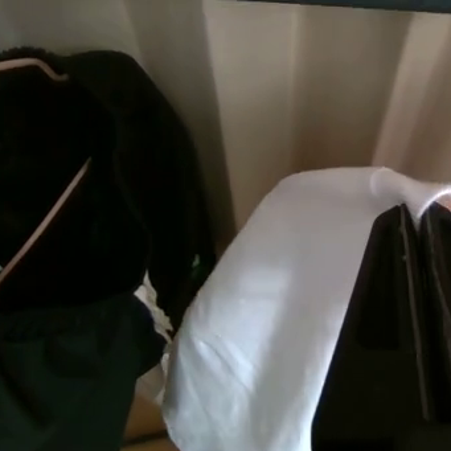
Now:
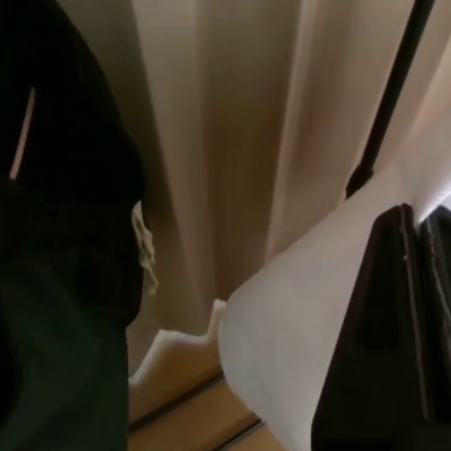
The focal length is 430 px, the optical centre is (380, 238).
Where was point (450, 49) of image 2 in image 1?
out of view
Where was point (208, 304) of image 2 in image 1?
hidden
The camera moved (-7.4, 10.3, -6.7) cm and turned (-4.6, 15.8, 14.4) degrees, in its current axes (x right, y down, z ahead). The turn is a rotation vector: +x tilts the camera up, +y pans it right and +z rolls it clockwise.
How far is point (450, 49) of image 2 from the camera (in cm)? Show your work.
In image 1: out of view, so can't triangulate
Depth by eye ≈ 79.7 cm
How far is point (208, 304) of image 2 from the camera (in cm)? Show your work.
In image 1: hidden, so can't triangulate
Depth by eye ≈ 109.7 cm
